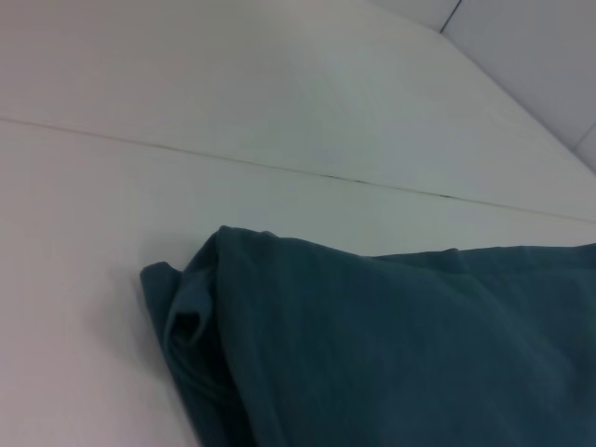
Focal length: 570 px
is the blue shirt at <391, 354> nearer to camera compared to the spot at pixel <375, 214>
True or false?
true
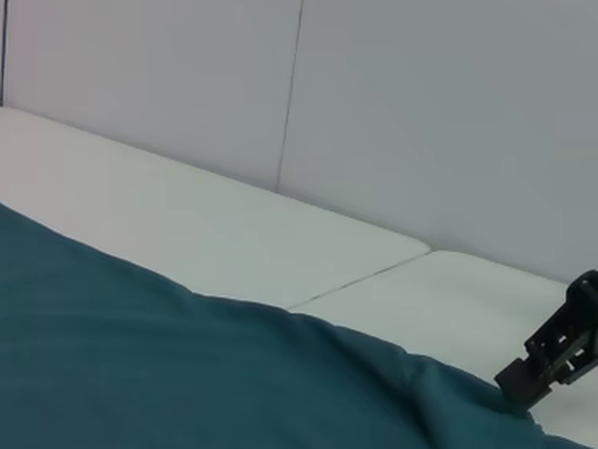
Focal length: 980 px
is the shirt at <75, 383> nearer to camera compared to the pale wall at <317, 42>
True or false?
true
